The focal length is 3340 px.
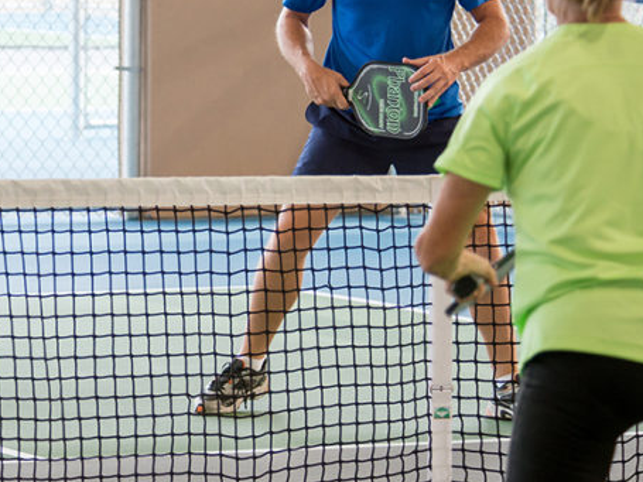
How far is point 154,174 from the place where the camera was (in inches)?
612

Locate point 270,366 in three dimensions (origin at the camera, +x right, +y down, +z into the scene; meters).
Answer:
(-0.16, 0.39, 10.36)

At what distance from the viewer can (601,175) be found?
182 inches

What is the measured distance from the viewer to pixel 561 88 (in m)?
4.62

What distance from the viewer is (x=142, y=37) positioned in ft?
50.2

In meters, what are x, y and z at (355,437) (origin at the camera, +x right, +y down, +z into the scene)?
(0.09, 0.50, 8.52)

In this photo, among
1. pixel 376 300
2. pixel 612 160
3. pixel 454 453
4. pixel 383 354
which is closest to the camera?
pixel 612 160

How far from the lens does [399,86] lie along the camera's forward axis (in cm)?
898

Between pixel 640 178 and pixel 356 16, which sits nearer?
pixel 640 178

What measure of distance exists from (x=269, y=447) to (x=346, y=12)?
145 centimetres

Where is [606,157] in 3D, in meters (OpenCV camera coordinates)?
(0.39, -0.11, 4.61)

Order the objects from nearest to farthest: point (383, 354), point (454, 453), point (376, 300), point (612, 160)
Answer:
1. point (612, 160)
2. point (454, 453)
3. point (383, 354)
4. point (376, 300)

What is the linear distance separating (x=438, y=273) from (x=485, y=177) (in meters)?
0.28

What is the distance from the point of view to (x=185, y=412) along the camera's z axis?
9281 mm

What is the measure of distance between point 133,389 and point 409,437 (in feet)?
4.52

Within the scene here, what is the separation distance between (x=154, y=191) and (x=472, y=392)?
11.0 ft

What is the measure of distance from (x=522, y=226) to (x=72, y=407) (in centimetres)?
507

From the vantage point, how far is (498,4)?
9329 mm

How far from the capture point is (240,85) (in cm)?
1548

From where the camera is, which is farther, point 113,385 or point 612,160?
point 113,385

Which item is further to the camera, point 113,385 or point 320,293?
point 320,293

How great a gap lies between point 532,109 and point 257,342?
4511mm

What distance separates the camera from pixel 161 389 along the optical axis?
9.98 meters
